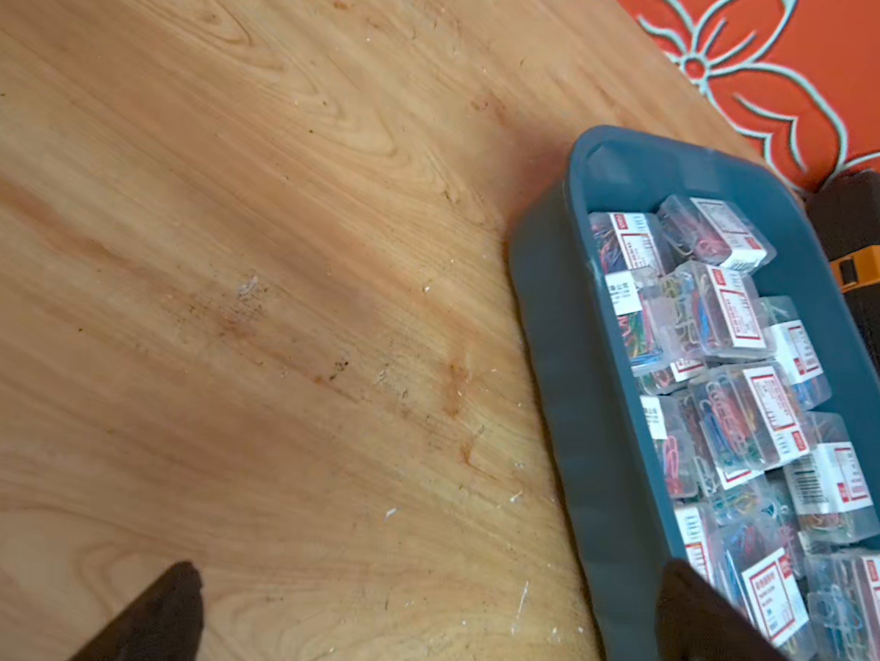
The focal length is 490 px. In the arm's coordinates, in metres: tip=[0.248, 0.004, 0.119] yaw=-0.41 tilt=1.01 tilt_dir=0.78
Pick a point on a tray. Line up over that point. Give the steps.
Tray: pixel (628, 168)
Going straight down, the gripper lands at: (281, 569)
Gap right in the picture: about 0.165 m
Gap up in the picture: about 0.196 m
Picture right, in the arm's axes = (cos(yaw), sin(yaw)) = (cos(-0.41), sin(-0.41)) = (0.917, -0.399)
Picture up, in the arm's axes = (-sin(yaw), cos(yaw)) = (0.399, 0.917)
Move = gap right * picture right + gap up * picture up = 0.165 * (0.917, -0.399) + 0.196 * (0.399, 0.917) = (0.230, 0.114) m
New position = tip + move = (0.248, 0.004) + (0.230, 0.114) = (0.478, 0.118) m
Length of the move = sqrt(0.230^2 + 0.114^2) = 0.257 m
Lined up already (within 0.02 m)? 0.257 >= 0.02, so no
